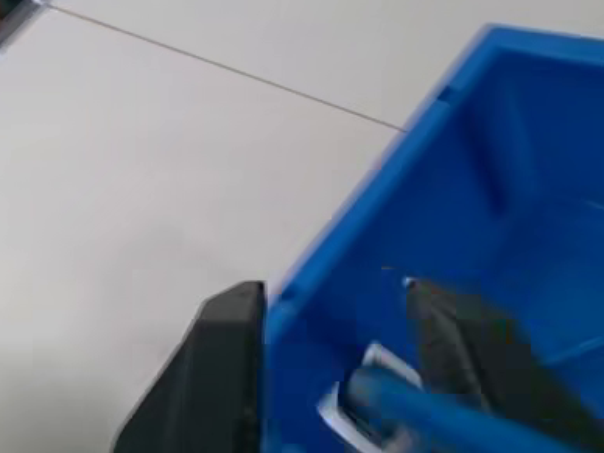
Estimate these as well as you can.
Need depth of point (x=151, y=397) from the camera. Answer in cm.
Approx. 7.0 centimeters.

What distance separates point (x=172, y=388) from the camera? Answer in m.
Approx. 0.070 meters.

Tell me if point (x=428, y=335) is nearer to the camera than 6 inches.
Yes.

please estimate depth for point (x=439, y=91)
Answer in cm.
Approx. 21.3 centimeters.

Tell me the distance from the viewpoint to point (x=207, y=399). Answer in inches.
Approx. 2.6 inches.

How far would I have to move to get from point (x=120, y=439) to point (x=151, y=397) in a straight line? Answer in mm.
Approx. 6 millimeters.

